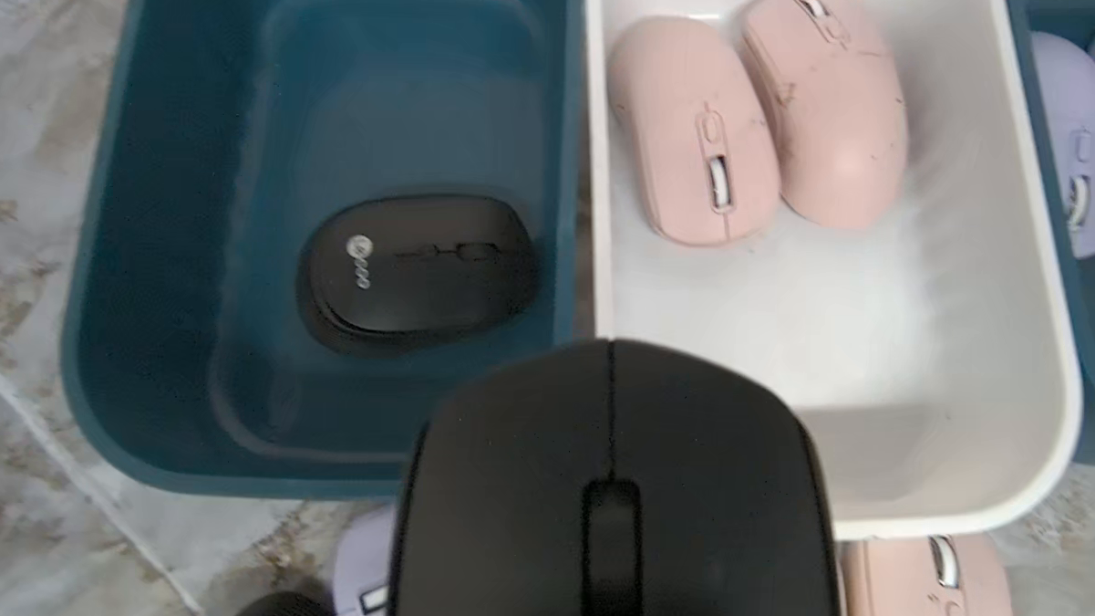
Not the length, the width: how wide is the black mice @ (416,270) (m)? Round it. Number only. 0.06
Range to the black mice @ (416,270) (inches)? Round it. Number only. 9
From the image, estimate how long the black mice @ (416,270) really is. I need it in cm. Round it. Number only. 9
